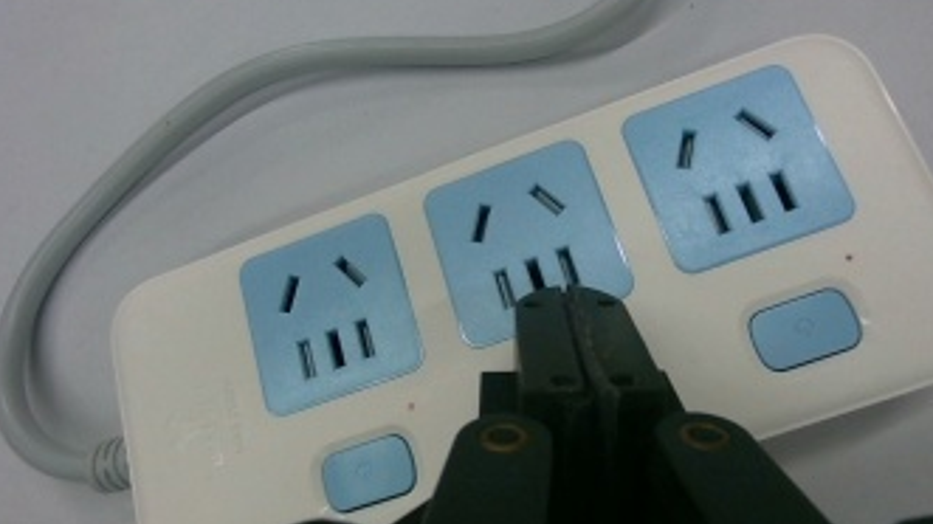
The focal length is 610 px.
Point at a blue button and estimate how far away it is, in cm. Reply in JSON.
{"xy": [804, 331], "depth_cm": 10.8}
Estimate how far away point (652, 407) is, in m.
0.075
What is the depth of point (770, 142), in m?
0.116
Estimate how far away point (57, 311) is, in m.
0.169
